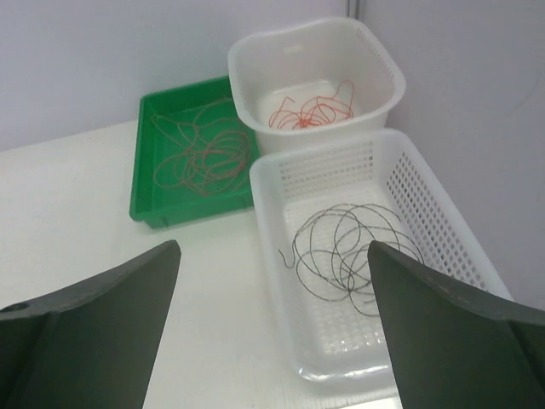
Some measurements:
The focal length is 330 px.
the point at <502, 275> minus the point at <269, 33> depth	-32 cm.
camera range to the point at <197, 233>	62 cm.
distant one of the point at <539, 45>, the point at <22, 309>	The point at <539, 45>.
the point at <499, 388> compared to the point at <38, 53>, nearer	The point at <499, 388>.
